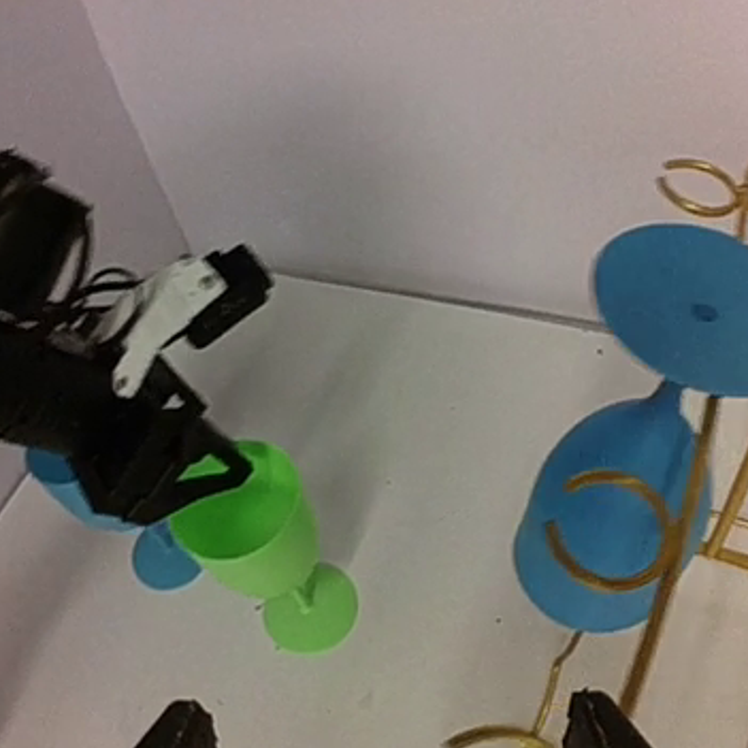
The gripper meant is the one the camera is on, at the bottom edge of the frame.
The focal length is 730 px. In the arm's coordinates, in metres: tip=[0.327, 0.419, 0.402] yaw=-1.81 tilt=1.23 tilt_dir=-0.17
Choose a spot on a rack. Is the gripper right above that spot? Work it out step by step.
Rack: pixel (742, 192)
Going straight down, the gripper lands: below the image
Offset right in the image ≈ 0.129 m
Offset up in the image ≈ 0.198 m
Image right, in the arm's axes = (cos(yaw), sin(yaw)) = (cos(-1.81), sin(-1.81)) = (-0.237, -0.972)
Image up, in the arm's axes = (-sin(yaw), cos(yaw)) = (0.972, -0.237)
Move = offset right · image right + offset up · image up = 0.129 · (-0.237, -0.972) + 0.198 · (0.972, -0.237) = (0.162, -0.172) m
Target = tip + move = (0.327, 0.419) + (0.162, -0.172) = (0.489, 0.247) m
Distance to move = √(0.162² + (-0.172)²) = 0.236 m
Lined up (within 0.02 m)? 0.236 ≥ 0.02, so no
